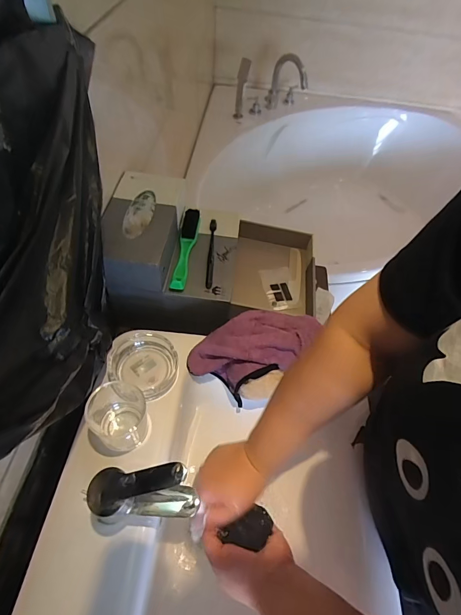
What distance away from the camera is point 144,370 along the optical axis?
1.811ft

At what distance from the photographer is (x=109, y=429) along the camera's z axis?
486 millimetres

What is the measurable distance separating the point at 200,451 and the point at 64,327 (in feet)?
1.152

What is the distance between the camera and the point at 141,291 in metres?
0.618

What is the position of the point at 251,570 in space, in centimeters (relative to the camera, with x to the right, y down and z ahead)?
(2.4, 29.7, 38.5)

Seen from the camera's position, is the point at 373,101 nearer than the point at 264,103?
No

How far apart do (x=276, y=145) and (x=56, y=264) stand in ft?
5.660

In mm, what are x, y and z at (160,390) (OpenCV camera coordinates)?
(-108, 128, 526)

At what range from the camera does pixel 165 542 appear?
0.517 metres

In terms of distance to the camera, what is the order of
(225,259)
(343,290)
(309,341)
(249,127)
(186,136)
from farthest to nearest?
(186,136), (249,127), (343,290), (225,259), (309,341)

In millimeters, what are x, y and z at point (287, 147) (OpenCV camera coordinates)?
(305, -857, 1824)

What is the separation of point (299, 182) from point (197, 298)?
1.611m

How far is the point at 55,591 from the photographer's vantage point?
39.9 cm

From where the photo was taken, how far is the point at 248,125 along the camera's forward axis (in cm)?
167.3

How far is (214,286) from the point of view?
2.090 feet

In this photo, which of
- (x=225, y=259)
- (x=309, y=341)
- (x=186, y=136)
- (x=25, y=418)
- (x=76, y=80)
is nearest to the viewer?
(x=25, y=418)

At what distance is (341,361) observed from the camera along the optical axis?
341mm

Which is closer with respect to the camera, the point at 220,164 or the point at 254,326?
the point at 254,326

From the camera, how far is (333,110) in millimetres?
1865

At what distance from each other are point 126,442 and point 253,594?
0.241m

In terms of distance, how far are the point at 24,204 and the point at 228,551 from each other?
1.437 feet
